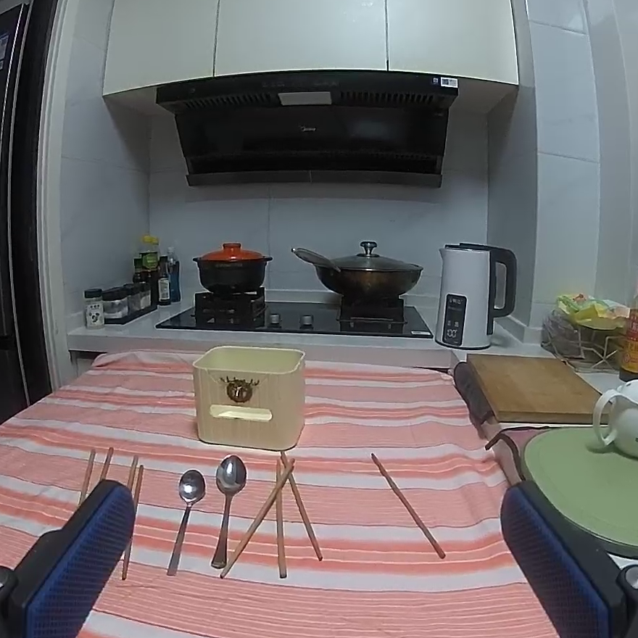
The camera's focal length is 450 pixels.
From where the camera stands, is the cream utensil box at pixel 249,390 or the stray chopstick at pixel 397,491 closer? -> stray chopstick
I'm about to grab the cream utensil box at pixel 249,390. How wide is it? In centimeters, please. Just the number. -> 16.7
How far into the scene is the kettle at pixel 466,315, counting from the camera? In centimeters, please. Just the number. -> 100.4
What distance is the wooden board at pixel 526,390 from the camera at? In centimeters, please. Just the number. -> 69.9
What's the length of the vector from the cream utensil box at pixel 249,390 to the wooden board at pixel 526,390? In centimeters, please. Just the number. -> 46.0
